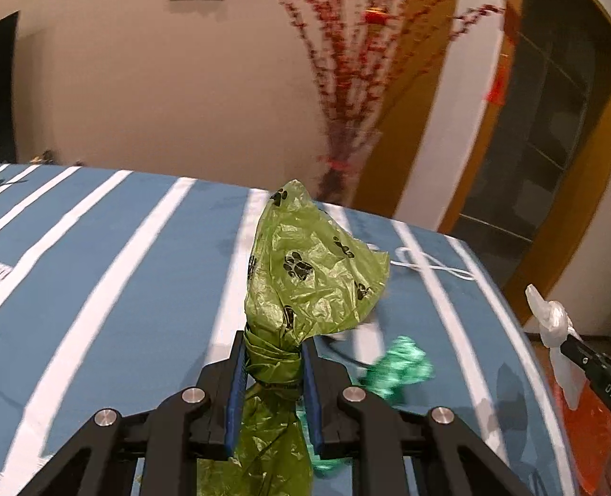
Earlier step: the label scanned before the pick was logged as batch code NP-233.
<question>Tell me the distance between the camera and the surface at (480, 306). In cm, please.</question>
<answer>38.4</answer>
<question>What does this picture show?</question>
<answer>A gripper holds a crumpled green plastic bag over a striped table, with a vase of red decorative branches in the background.</answer>
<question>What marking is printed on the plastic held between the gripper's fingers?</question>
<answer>Black paw prints</answer>
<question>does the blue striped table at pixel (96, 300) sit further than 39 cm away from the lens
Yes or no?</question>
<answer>No.</answer>
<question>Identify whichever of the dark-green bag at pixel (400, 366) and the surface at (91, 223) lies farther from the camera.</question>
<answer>surface at (91, 223)</answer>
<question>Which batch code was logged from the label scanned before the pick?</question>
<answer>NP-233</answer>
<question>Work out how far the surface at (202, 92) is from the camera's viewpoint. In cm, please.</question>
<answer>76.1</answer>
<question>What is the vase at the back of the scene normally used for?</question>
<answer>It is used to hold and display flowers or decorative branches.</answer>
